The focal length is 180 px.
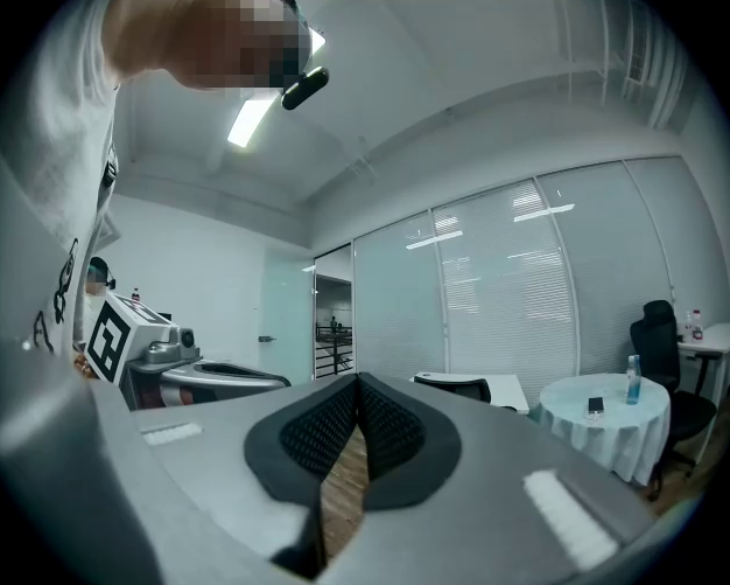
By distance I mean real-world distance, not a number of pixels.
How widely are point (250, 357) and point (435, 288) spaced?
8.096 ft

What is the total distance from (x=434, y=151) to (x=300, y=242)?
245.5 centimetres

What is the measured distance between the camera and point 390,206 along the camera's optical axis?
2.118 meters

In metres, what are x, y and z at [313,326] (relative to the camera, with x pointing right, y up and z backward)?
(-0.901, -0.590, -2.969)

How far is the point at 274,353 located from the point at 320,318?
1.175 m

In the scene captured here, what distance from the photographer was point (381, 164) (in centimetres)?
224.4

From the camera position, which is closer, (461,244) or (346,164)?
(461,244)

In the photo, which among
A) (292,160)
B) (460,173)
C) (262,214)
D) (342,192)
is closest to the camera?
(460,173)

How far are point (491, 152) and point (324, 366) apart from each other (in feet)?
13.625

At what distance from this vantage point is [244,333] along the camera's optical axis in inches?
81.14

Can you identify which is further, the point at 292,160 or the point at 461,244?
the point at 292,160

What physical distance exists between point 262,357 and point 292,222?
2216 millimetres

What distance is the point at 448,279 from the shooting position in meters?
1.602

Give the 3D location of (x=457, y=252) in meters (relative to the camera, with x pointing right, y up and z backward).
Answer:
(0.894, 0.381, -1.571)

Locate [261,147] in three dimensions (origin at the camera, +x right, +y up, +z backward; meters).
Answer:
(-1.350, 1.903, -1.721)

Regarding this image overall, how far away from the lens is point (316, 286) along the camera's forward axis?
3.154 meters

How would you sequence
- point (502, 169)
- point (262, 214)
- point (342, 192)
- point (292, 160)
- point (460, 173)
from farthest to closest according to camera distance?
point (342, 192) > point (262, 214) > point (292, 160) > point (460, 173) > point (502, 169)

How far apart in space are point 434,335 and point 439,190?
1.567 m

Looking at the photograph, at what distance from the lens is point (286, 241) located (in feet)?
8.809

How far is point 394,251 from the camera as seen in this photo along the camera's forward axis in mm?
2025

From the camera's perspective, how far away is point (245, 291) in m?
2.136

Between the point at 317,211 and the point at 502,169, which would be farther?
the point at 317,211

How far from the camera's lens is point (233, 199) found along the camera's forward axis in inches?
79.10
